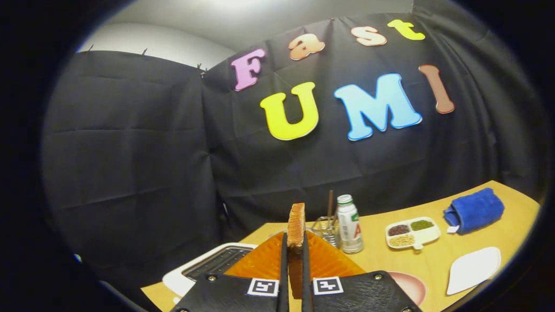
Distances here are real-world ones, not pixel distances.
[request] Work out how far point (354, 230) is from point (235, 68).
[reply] ~134.9 cm
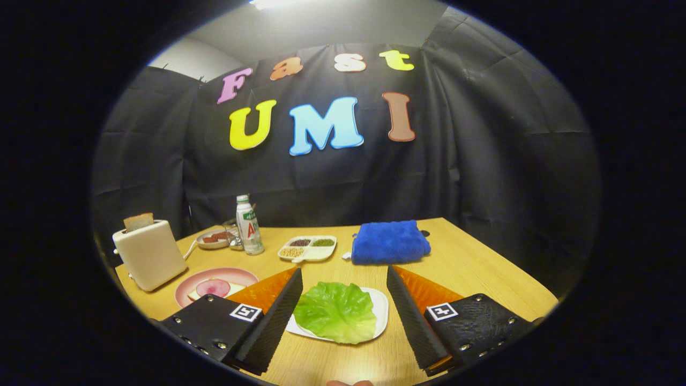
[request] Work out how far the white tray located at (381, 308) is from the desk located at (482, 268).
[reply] ~25.9 cm
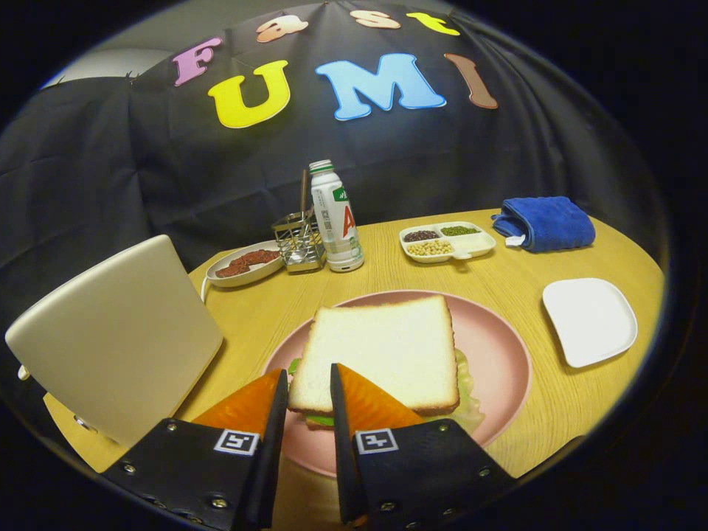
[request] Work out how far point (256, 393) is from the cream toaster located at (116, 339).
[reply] ~13.2 cm
